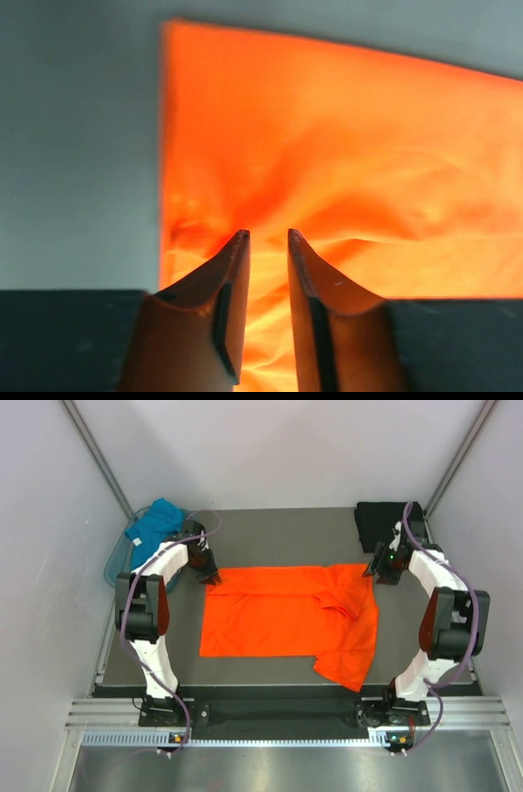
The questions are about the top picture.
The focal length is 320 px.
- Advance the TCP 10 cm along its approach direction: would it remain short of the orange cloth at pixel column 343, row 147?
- Nope
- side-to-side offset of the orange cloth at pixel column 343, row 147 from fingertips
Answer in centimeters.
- Right by 4.3 cm
